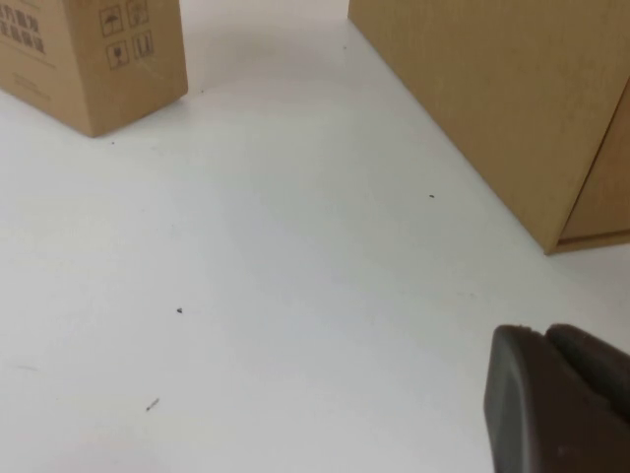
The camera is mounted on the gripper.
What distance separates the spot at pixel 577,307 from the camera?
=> 29.8 cm
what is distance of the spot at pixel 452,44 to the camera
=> 38.9 cm
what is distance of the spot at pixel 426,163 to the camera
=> 39.3 cm
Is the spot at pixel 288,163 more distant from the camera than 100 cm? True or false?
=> false
